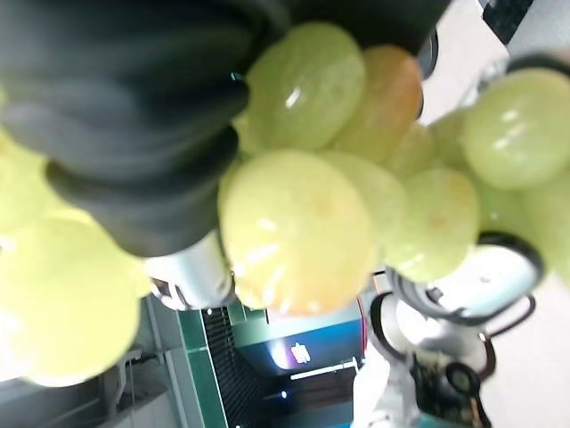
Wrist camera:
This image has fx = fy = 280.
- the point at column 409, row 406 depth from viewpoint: 0.24 meters
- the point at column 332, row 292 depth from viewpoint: 0.07 meters
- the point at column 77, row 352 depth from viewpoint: 0.07 meters
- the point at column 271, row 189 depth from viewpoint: 0.06 meters
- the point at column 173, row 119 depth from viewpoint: 0.05 meters
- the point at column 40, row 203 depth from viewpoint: 0.07 meters
